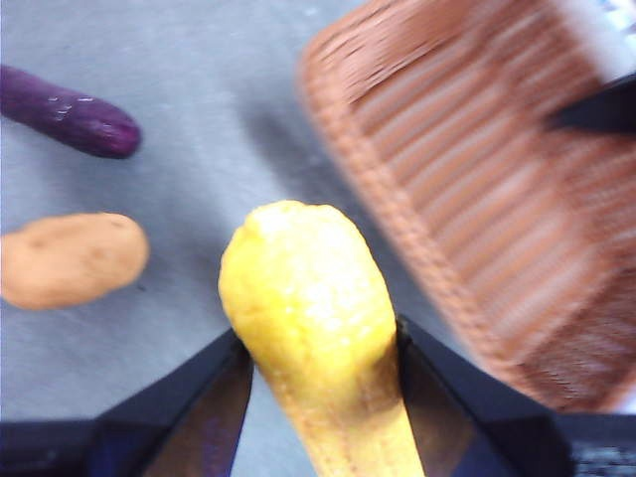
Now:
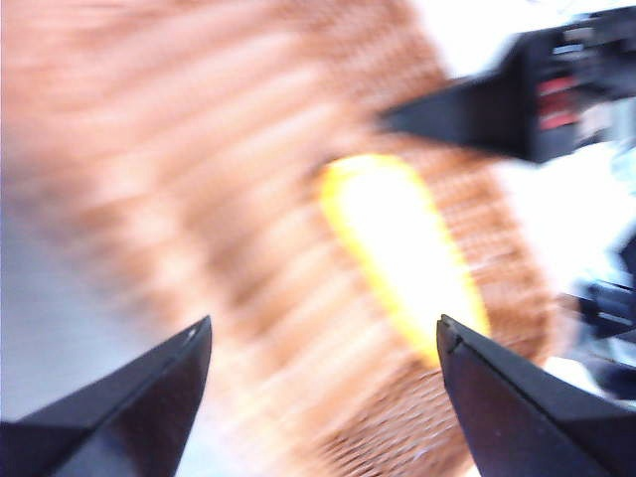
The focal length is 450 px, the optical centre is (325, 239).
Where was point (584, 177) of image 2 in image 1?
out of view
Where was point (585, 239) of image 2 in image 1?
out of view
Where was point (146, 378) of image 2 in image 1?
on the gripper
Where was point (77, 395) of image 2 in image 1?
on the gripper
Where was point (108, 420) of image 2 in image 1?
on the gripper
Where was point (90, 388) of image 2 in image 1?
on the gripper
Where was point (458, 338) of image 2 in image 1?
on the gripper
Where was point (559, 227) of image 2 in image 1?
out of view
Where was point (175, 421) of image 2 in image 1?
on the gripper
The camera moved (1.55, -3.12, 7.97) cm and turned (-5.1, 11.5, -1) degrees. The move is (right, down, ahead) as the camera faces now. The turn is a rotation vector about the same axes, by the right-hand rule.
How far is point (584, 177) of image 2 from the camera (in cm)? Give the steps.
Same point in image 1: out of view, so can't triangulate
Estimated depth ≈ 53.8 cm
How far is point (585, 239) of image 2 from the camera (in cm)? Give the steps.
Same point in image 1: out of view, so can't triangulate
Estimated depth ≈ 52.0 cm
